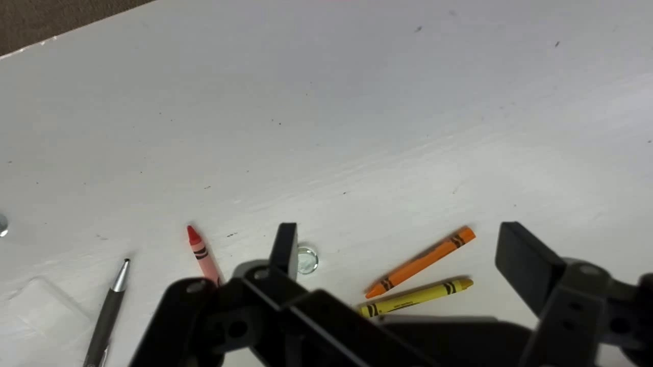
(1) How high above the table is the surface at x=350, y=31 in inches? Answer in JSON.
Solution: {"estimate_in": 0.0}
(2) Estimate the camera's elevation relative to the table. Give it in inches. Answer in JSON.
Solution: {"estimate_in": 9.7}
